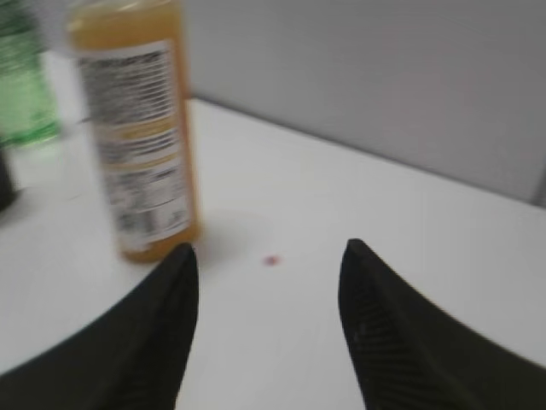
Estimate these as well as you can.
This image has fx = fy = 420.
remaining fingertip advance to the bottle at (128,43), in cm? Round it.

9 centimetres in the pointing direction.

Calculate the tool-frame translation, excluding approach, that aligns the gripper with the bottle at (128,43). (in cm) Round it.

The alignment correction needed for the bottle at (128,43) in the end effector's frame is 6 centimetres to the left and 6 centimetres up.

